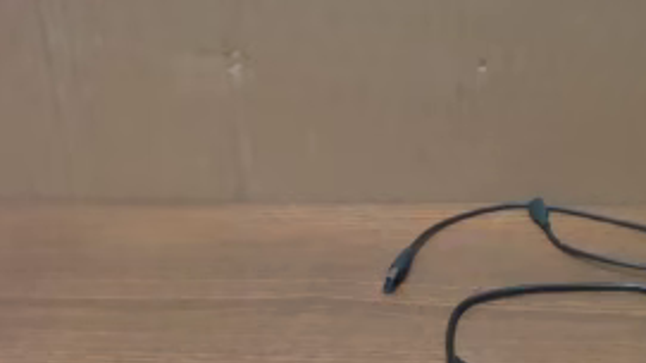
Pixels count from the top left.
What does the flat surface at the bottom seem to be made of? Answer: Wood or wood-look laminate
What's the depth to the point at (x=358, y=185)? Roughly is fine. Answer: 641 mm
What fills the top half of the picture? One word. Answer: Wall
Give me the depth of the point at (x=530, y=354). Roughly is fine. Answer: 425 mm
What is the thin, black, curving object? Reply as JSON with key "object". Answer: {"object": "cable"}
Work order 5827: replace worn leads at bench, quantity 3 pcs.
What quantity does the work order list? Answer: The work order lists a quantity of 3 pcs.
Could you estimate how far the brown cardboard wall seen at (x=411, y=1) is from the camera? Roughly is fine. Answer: 581 mm
